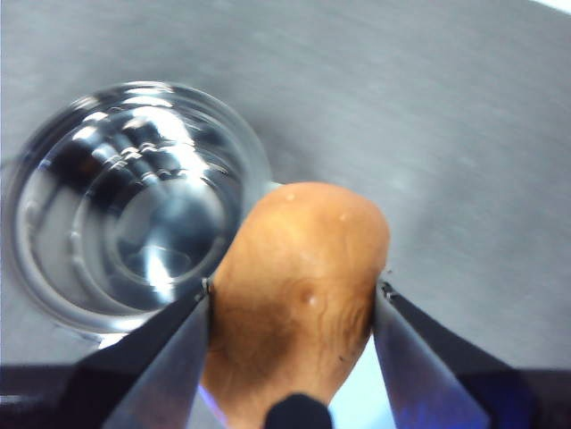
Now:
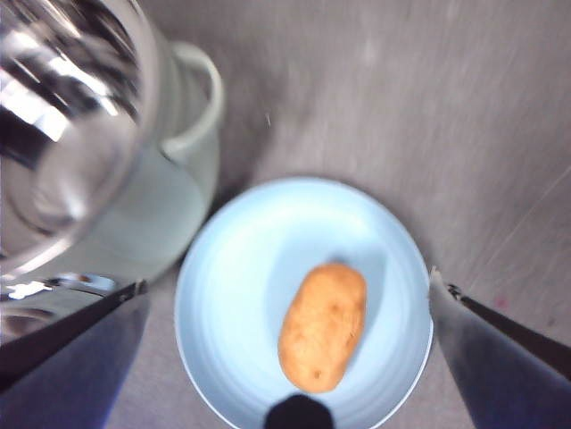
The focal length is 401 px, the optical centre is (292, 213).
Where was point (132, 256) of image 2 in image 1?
hidden
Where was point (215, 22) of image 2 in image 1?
[280, 122]
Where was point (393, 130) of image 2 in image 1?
[405, 243]
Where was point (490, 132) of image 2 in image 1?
[477, 260]
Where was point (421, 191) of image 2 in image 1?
[419, 296]
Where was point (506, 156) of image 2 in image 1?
[485, 282]
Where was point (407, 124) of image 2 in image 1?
[417, 240]
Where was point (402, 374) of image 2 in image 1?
out of view
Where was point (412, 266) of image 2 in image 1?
hidden
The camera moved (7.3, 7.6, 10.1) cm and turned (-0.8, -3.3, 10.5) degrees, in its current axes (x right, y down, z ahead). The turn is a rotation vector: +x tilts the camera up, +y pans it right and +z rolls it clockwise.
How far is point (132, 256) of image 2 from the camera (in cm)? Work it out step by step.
In image 1: hidden, so can't triangulate
Depth by eye ≈ 28.2 cm
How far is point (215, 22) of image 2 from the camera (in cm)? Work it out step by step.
In image 1: (280, 122)
Lens distortion: small
Corrected for the turn = (280, 122) rotated by (0.8, 3.3, -10.5) degrees = (286, 118)
Disparity in y = 118 - 22 = 96 px
Pixels from centre = 118 - 213 = -95 px
Depth = (focal length * move down - pixels from centre * move ahead) / disparity = (401 * 7.6 - (-95) * 10.1) / 96 = (3047.6 - (-959.5)) / 96 = 4007.1 / 96 = 41.7 cm
